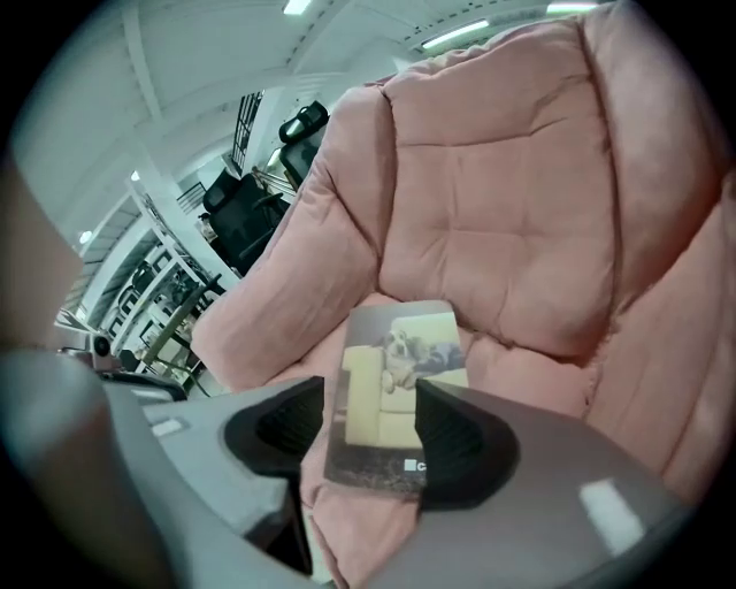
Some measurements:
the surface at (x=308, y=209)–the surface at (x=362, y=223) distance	4.3 in
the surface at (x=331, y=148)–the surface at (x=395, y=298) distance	13.1 in
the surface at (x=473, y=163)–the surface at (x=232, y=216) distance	53.8 in
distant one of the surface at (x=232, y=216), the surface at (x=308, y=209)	the surface at (x=232, y=216)
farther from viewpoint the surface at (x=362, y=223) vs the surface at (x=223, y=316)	the surface at (x=362, y=223)
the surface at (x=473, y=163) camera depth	7.7 in
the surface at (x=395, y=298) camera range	13.4 in
